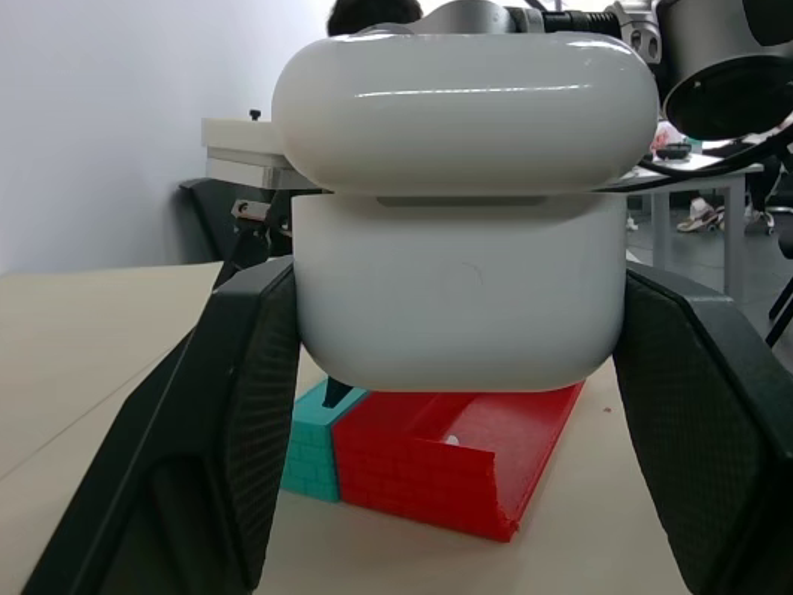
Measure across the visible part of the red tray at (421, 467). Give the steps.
Real size ~ 10.0 cm
Edges: (338, 472), (546, 462)
Size in the image = sqrt((546 - 338)**2 + (472 - 462)**2) = 208 px
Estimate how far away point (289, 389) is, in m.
0.087
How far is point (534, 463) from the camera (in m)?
0.286
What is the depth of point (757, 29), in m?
0.303
